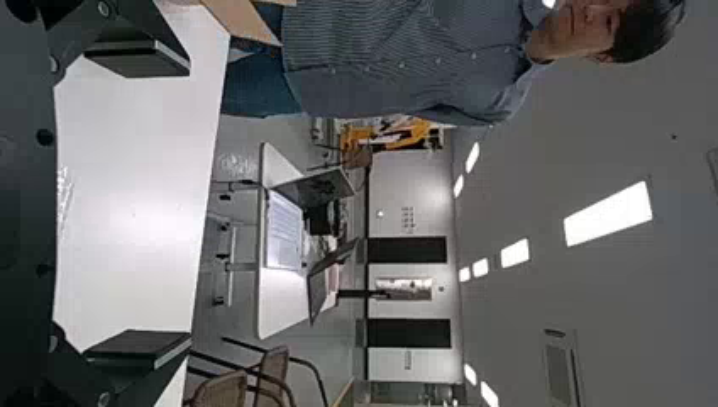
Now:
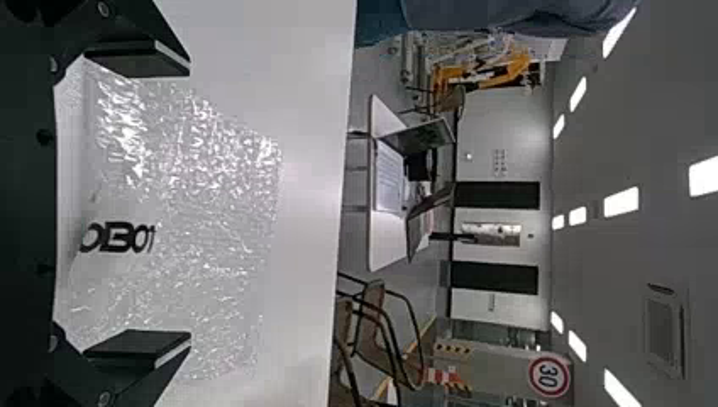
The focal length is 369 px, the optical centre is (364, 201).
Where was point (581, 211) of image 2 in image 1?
[483, 263]
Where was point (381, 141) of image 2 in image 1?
[275, 191]
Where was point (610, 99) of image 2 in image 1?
[498, 161]
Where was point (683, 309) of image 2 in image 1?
[573, 350]
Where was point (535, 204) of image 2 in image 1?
[443, 258]
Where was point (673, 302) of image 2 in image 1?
[564, 345]
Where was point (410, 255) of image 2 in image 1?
[312, 315]
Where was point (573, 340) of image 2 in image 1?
[485, 391]
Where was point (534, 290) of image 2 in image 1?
[447, 343]
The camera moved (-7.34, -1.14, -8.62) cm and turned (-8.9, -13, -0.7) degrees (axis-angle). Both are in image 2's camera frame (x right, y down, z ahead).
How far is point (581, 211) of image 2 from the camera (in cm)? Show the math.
In image 1: (483, 263)
Lens distortion: small
Without the rotation = (483, 263) rotated by (8.9, 13, 0.7) degrees = (581, 210)
Parallax in y = 210 - 211 = -1 px, too small to triangulate
Estimated depth: about 624.8 cm
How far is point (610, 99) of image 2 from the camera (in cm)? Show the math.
In image 1: (498, 161)
Lens distortion: small
Without the rotation = (498, 161) rotated by (8.9, 13, 0.7) degrees = (611, 95)
Parallax in y = 95 - 99 = -4 px, too small to triangulate
Estimated depth: about 512.4 cm
